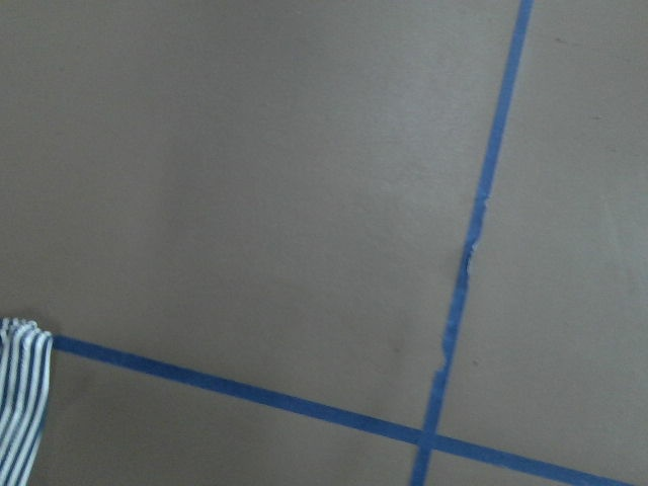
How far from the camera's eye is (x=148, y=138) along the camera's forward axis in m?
0.339

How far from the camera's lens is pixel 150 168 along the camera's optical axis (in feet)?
1.100

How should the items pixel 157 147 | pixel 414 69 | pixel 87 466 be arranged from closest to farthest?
pixel 87 466 → pixel 157 147 → pixel 414 69

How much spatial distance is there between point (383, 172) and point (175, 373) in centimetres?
20.2

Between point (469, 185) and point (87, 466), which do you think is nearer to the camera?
point (87, 466)

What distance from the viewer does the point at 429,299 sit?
33.2 cm

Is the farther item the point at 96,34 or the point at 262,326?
the point at 96,34

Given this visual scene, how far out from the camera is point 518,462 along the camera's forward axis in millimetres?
316

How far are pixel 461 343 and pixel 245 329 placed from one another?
15.0 cm

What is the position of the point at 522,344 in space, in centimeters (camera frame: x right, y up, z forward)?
(14.0, -7.3, 33.1)

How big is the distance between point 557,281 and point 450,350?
0.315 feet

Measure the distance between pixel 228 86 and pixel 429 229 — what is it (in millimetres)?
184

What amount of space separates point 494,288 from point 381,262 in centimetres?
8.4

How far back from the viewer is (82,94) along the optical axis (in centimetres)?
34.2

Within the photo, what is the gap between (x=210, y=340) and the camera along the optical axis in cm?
31.6

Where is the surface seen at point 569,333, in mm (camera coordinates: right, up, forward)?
(175, -66, 335)

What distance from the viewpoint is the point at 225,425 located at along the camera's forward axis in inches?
12.08

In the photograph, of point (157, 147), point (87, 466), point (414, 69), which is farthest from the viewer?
point (414, 69)

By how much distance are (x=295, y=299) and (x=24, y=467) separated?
199 mm

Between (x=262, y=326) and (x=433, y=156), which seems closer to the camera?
(x=262, y=326)

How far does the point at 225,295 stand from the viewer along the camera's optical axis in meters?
0.323

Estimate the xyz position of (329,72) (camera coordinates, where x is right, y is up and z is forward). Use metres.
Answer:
(0.003, 0.130, 0.359)

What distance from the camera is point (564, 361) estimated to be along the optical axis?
0.331 metres
